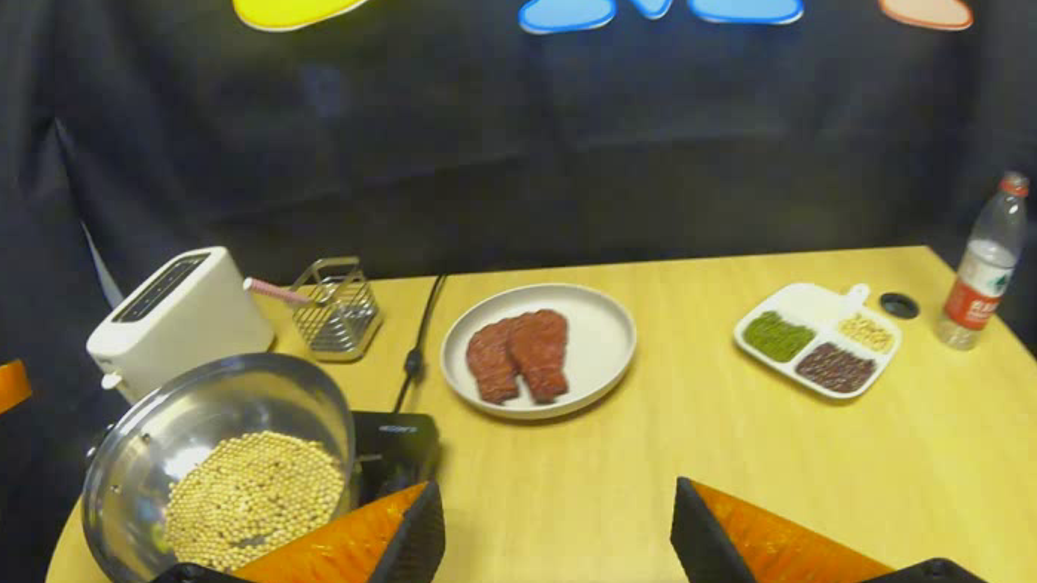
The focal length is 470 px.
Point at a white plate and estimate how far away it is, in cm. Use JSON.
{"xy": [603, 337], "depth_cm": 52.6}
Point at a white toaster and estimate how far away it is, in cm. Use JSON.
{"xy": [187, 322], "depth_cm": 42.9}
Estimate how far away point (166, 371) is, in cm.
39.2
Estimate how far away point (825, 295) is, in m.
0.516
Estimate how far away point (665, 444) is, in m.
0.394
